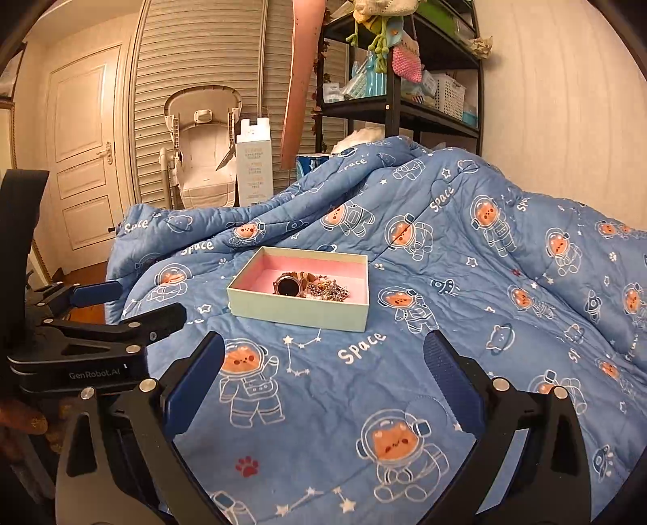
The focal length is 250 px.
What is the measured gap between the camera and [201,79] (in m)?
1.127

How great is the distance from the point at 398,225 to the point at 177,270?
45.2cm

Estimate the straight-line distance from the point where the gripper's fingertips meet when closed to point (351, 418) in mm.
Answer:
155

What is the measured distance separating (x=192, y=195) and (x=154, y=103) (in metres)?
0.707

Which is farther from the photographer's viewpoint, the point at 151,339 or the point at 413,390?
the point at 413,390

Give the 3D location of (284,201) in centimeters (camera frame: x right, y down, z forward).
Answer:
(-9.7, -15.1, 61.7)

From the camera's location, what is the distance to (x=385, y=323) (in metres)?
0.349

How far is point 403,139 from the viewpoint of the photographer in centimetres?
69.8

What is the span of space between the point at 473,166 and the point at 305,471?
60.9 centimetres

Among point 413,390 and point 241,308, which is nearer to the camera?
point 413,390

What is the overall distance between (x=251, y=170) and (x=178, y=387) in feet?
2.517

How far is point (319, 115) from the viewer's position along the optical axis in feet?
3.423

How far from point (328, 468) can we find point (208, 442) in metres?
0.115

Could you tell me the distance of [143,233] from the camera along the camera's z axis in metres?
0.416

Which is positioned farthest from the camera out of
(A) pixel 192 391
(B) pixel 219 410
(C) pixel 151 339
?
(B) pixel 219 410

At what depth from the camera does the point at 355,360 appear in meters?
0.288

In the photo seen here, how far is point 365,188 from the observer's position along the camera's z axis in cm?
58.5

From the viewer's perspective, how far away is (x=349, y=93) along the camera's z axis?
0.899 metres

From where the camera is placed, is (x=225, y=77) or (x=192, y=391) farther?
(x=225, y=77)

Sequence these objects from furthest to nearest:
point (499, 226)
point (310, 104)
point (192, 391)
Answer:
point (310, 104) → point (499, 226) → point (192, 391)

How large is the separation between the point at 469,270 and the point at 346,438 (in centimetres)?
40.3

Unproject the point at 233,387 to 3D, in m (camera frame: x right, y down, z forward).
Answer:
(-0.099, 0.142, 0.238)

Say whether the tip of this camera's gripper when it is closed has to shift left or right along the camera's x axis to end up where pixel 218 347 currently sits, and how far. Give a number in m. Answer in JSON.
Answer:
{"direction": "left", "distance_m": 0.050}

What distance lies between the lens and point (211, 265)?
468mm

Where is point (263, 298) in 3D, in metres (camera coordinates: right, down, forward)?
(-0.081, 0.052, 0.331)

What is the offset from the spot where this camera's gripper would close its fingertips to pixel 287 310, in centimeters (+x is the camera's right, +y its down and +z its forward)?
(-5.0, 3.2, 20.5)

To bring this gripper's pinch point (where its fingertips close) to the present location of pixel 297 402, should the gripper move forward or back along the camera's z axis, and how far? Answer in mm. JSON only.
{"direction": "forward", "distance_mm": 102}
